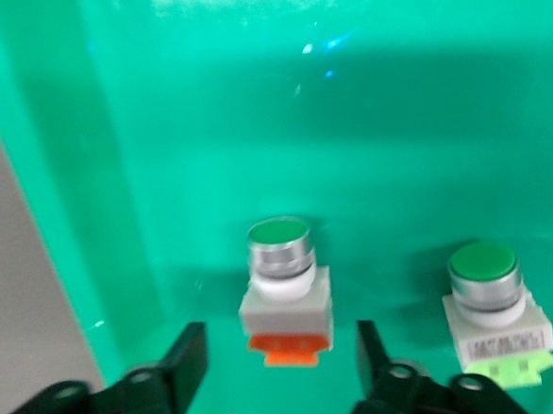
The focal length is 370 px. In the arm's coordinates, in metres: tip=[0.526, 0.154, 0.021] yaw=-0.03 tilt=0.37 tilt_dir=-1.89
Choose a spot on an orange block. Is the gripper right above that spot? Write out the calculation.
Orange block: at (285, 301)
Where the gripper would land: (282, 352)
Error right in the picture ~ 0.002 m
Error up in the picture ~ 0.026 m
Picture right, in the arm's axes = (cos(yaw), sin(yaw)) = (cos(-0.03), sin(-0.03)) = (1.000, -0.030)
Picture up, in the arm's axes = (-sin(yaw), cos(yaw)) = (0.030, 1.000)
Move = error right * picture right + error up * picture up = 0.002 * (1.000, -0.030) + 0.026 * (0.030, 1.000) = (0.003, 0.026) m
Target = tip + move = (0.526, 0.154) + (0.003, 0.026) = (0.529, 0.180) m
Distance to move = sqrt(0.003**2 + 0.026**2) = 0.026 m
Lined up (within 0.02 m)? 0.026 >= 0.02, so no
